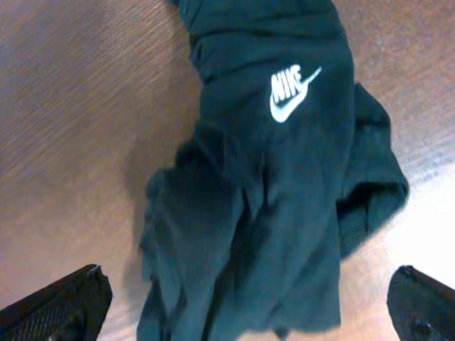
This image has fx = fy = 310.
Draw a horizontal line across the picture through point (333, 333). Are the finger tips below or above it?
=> above
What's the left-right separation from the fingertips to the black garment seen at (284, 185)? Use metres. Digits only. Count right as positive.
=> 0.020
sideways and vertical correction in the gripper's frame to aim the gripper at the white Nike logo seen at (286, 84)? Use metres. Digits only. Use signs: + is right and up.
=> 0.021, 0.043
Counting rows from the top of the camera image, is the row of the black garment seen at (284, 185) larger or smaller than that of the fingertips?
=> smaller
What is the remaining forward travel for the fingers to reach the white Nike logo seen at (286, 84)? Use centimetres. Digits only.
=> 10.2
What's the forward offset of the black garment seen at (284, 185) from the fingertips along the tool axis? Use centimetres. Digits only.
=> 7.6
